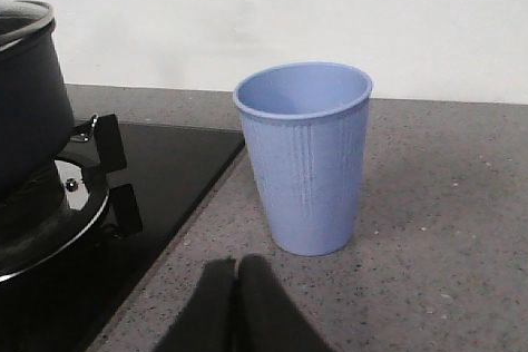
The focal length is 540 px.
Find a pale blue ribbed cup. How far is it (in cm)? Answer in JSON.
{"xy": [292, 127], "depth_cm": 28.8}
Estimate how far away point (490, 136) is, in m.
0.453
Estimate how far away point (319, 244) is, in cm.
34.1
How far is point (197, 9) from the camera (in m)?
0.589
